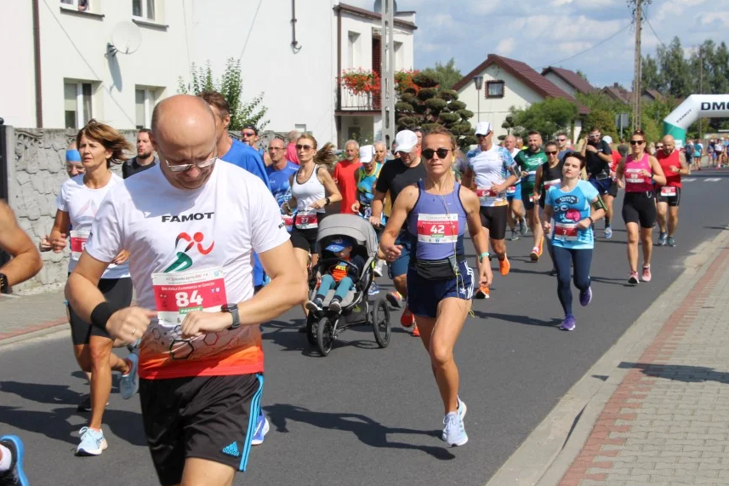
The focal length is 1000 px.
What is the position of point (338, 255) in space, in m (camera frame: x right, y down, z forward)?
(-0.25, 0.12, 9.63)

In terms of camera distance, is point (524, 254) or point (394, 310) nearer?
point (394, 310)

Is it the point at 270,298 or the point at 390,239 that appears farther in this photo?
the point at 390,239

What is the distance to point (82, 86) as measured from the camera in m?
20.4

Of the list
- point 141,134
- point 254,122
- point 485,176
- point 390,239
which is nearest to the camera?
point 390,239

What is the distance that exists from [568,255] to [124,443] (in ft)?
18.7

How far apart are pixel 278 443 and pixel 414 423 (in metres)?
0.97

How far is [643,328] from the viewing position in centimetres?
1019

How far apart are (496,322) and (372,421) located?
14.2ft

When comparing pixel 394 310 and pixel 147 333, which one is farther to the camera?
pixel 394 310

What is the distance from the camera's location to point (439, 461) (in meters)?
5.92

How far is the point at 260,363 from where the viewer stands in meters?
3.65

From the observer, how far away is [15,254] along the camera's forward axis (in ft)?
14.9

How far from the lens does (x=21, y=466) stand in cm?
481

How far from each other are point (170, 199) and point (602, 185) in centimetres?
1673

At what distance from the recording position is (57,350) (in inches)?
372

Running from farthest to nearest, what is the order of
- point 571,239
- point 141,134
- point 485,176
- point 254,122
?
1. point 254,122
2. point 485,176
3. point 571,239
4. point 141,134

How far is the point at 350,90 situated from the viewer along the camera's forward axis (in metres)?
37.0

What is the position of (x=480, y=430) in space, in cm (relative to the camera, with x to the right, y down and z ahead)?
(76, 123, 659)

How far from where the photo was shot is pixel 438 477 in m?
5.61

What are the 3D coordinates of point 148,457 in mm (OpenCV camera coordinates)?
(-1305, 1295, 6024)

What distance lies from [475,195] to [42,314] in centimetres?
649

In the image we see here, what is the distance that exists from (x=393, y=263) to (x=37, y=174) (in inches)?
222
